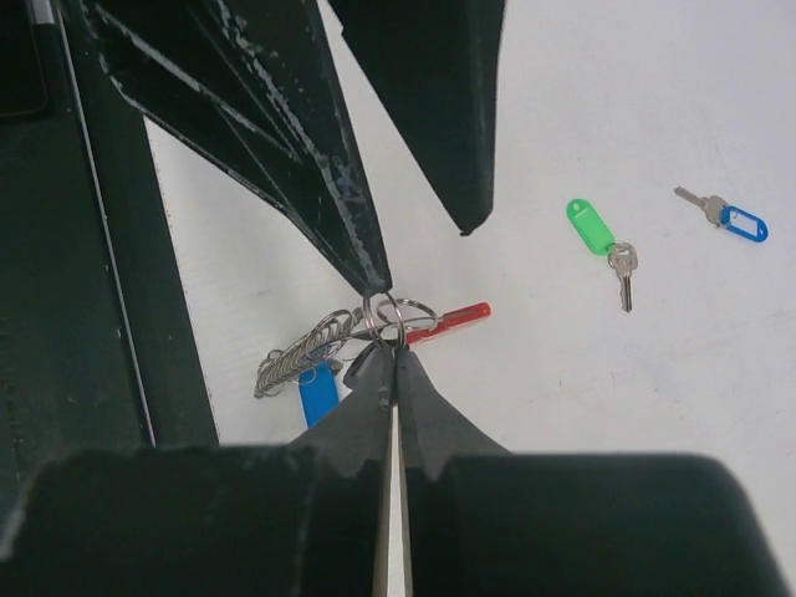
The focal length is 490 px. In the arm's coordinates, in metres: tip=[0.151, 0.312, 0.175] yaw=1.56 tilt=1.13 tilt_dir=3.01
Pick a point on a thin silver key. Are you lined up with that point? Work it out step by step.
Thin silver key: at (623, 258)
Spot straight below the gripper: (338, 391)
Offset right in the picture ≈ 0.214 m
Offset up in the picture ≈ 0.101 m
Picture right, in the arm's axes = (cos(yaw), sin(yaw)) = (cos(1.56), sin(1.56)) = (0.011, 1.000)
Picture up, in the arm's axes = (-sin(yaw), cos(yaw)) = (-1.000, 0.011)
Move = offset right × picture right + offset up × picture up = 0.214 × (0.011, 1.000) + 0.101 × (-1.000, 0.011) = (-0.099, 0.215) m
Goal = tip + move = (0.151, 0.312) + (-0.099, 0.215) = (0.052, 0.527) m
Length of the move = √((-0.099)² + 0.215²) = 0.237 m
Lined up (within 0.02 m)? 0.237 ≥ 0.02, so no
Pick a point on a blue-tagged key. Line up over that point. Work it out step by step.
Blue-tagged key: at (723, 214)
Spot straight below the gripper: (338, 391)
Offset right in the picture ≈ 0.315 m
Offset up in the picture ≈ 0.147 m
Picture right, in the arm's axes = (cos(yaw), sin(yaw)) = (cos(1.56), sin(1.56)) = (0.011, 1.000)
Picture up, in the arm's axes = (-sin(yaw), cos(yaw)) = (-1.000, 0.011)
Move = offset right × picture right + offset up × picture up = 0.315 × (0.011, 1.000) + 0.147 × (-1.000, 0.011) = (-0.144, 0.317) m
Goal = tip + move = (0.151, 0.312) + (-0.144, 0.317) = (0.007, 0.629) m
Length of the move = √((-0.144)² + 0.317²) = 0.348 m
Already lined up (within 0.02 m)? 0.348 ≥ 0.02, so no
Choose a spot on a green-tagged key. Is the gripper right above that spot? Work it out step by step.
Green-tagged key: at (581, 214)
Spot straight below the gripper: (338, 391)
Offset right in the picture ≈ 0.180 m
Offset up in the picture ≈ 0.134 m
Picture right, in the arm's axes = (cos(yaw), sin(yaw)) = (cos(1.56), sin(1.56)) = (0.011, 1.000)
Picture up, in the arm's axes = (-sin(yaw), cos(yaw)) = (-1.000, 0.011)
Move = offset right × picture right + offset up × picture up = 0.180 × (0.011, 1.000) + 0.134 × (-1.000, 0.011) = (-0.132, 0.181) m
Goal = tip + move = (0.151, 0.312) + (-0.132, 0.181) = (0.019, 0.493) m
Length of the move = √((-0.132)² + 0.181²) = 0.224 m
Lined up (within 0.02 m)? 0.224 ≥ 0.02, so no
